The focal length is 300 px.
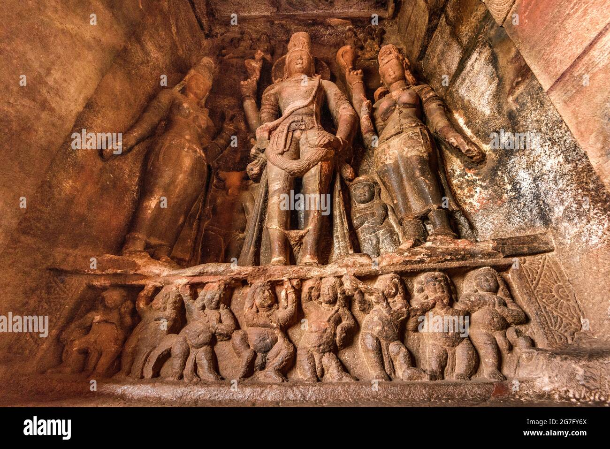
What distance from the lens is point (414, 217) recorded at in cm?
353

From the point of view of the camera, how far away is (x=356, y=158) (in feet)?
15.1

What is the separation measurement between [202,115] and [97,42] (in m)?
1.51

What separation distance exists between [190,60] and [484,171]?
233 inches

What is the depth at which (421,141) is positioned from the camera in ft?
12.6

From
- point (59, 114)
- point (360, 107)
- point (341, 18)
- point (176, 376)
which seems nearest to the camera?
point (176, 376)

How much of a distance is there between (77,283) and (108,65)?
285cm

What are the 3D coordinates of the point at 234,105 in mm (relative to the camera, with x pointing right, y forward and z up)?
(-1388, 5801, 2343)

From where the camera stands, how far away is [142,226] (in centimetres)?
367

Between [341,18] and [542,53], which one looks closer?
[542,53]

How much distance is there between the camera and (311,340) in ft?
8.30

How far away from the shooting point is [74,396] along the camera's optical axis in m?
2.36

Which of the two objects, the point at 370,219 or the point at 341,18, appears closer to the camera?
the point at 370,219

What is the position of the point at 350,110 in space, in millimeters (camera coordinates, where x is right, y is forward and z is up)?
(665, 4332, 1681)

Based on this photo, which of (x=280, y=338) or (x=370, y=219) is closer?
(x=280, y=338)

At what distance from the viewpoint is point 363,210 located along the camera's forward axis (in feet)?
12.8

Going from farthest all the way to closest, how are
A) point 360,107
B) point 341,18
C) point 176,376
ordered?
point 341,18 → point 360,107 → point 176,376

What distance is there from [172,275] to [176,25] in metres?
5.22

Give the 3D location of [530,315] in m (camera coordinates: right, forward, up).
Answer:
(1.98, 2.59, -0.80)

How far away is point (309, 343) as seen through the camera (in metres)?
2.53

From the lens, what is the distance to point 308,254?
126 inches

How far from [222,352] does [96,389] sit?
3.37ft

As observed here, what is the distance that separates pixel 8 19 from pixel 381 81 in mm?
5001
